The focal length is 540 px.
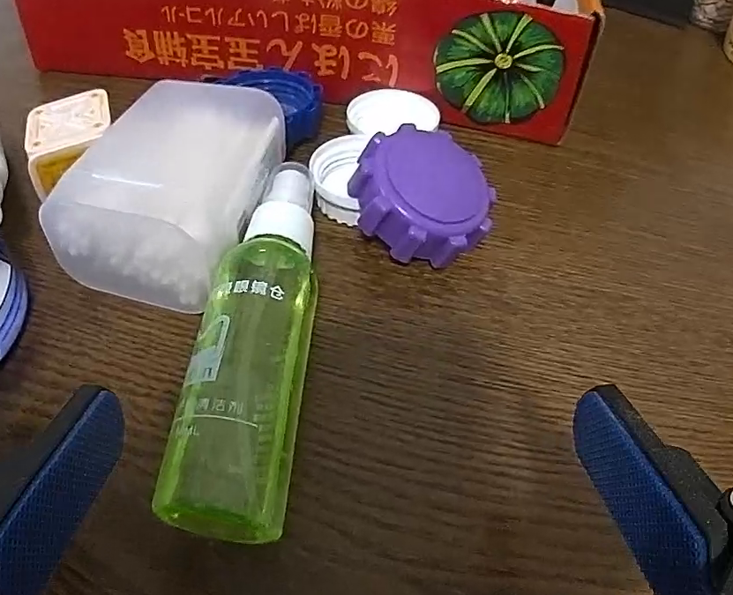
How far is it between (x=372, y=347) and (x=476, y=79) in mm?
132

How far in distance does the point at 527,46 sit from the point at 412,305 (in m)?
0.122

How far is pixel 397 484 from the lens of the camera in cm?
14.4

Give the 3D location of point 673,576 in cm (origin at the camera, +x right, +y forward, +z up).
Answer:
(4.8, 6.7, -4.5)

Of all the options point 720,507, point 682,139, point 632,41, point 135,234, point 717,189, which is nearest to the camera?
point 720,507

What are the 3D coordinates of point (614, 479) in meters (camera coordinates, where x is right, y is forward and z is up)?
(0.047, 0.093, -0.036)

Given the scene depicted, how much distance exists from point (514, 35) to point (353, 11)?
71mm

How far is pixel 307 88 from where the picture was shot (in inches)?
9.09

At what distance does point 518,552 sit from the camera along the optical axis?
0.132m

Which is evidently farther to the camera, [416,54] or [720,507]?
[416,54]

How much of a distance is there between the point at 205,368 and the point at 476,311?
0.093 meters

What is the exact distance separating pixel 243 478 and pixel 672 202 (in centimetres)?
21.8

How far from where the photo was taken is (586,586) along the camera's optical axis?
124 millimetres

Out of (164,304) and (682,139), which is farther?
(682,139)

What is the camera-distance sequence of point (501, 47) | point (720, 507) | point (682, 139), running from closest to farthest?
point (720, 507) < point (501, 47) < point (682, 139)

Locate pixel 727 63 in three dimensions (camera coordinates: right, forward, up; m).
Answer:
(0.295, 0.335, 0.177)

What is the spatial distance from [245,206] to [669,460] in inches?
5.43

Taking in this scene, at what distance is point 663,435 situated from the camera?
153mm

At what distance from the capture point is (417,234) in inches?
6.83

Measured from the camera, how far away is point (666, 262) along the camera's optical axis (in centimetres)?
19.8

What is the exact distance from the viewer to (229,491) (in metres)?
0.113

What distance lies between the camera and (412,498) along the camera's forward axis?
14.1 cm

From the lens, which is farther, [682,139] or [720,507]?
[682,139]
